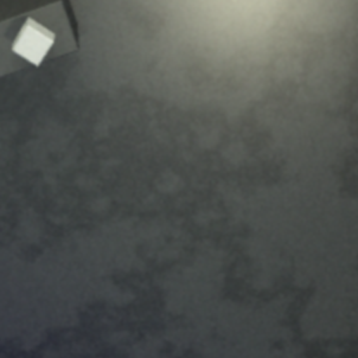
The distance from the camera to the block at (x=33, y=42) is 392 mm.
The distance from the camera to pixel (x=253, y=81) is 504 mm.
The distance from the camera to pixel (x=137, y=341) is 601 mm.
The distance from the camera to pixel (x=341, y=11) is 490 mm.
